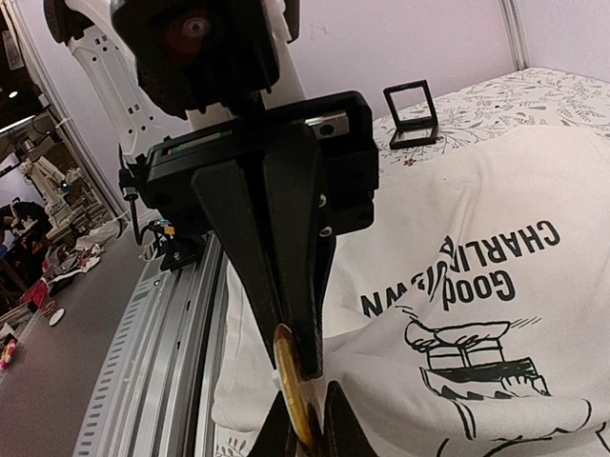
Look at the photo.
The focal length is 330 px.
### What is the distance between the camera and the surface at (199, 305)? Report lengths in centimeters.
33.3 cm.

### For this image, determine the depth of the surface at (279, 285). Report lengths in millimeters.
101 mm.

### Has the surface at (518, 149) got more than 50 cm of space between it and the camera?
Nope.

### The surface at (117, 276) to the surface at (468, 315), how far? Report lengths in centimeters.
51.6 cm.

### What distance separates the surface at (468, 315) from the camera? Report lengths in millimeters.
194 mm.

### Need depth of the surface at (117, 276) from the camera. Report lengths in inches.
19.0 in.

